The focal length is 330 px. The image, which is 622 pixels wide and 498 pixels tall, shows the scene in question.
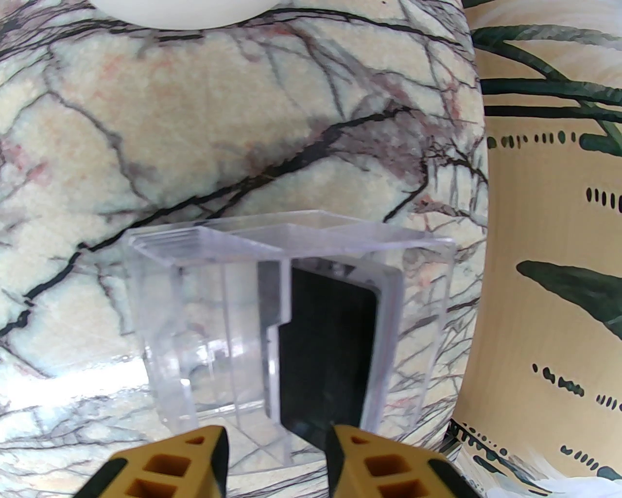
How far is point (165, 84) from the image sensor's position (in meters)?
0.11

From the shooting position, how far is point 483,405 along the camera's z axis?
1.055 feet

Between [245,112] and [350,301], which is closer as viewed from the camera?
[350,301]

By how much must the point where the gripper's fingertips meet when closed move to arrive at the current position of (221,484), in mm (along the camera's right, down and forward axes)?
(-19, 18, -16)

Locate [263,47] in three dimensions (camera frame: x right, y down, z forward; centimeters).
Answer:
(-0.8, -9.2, 12.6)

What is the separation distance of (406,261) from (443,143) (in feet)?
0.27

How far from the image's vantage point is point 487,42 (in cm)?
21.3

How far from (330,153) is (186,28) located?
9.1 cm

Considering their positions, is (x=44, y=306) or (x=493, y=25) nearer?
(x=44, y=306)

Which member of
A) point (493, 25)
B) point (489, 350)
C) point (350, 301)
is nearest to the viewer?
point (350, 301)

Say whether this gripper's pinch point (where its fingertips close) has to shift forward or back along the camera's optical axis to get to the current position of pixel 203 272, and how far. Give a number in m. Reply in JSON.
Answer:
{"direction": "forward", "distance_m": 0.049}

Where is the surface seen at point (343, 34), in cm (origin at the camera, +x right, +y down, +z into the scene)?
(3.3, -11.3, 13.8)

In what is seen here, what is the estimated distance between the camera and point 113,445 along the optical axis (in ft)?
0.46

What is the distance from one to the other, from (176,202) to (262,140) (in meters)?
0.05

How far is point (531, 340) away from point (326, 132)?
0.994 feet

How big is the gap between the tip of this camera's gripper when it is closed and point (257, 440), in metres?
0.11

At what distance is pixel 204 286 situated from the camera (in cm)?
14.1

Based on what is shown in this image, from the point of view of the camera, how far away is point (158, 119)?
0.384ft

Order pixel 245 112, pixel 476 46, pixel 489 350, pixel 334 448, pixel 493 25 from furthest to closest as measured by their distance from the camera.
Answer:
pixel 489 350, pixel 476 46, pixel 493 25, pixel 245 112, pixel 334 448

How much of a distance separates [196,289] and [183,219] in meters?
0.03

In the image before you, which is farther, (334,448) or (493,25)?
(493,25)

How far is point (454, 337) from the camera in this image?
0.793ft

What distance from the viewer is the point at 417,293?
203mm

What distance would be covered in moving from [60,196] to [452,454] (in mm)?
540

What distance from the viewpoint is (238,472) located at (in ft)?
0.60

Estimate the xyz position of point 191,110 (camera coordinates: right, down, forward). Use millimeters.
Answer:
(-37, -58, 122)

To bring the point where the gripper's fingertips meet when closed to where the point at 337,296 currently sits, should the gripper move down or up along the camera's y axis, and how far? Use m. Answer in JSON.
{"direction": "up", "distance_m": 0.034}
